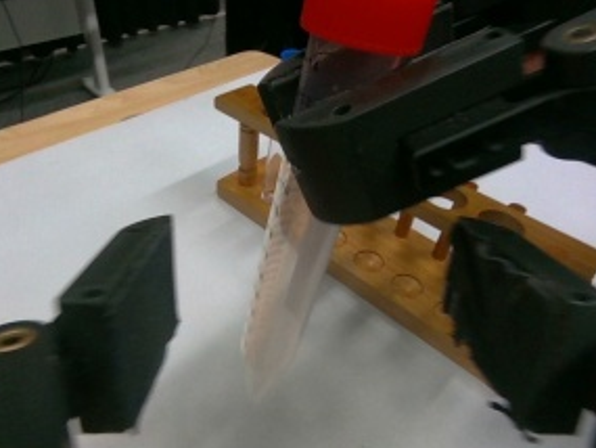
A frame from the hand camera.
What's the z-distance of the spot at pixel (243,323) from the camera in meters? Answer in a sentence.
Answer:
From the viewpoint of this photo, the spot at pixel (243,323) is 0.272 meters away.
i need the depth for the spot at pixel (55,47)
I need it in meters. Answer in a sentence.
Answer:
The estimated depth of the spot at pixel (55,47) from the camera is 1.997 meters.
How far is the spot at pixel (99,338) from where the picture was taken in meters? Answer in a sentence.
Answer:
The camera sees the spot at pixel (99,338) at a depth of 0.083 meters.
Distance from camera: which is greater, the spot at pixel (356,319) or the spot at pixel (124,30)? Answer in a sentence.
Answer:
Of the pair the spot at pixel (356,319) and the spot at pixel (124,30), the one farther out is the spot at pixel (124,30).
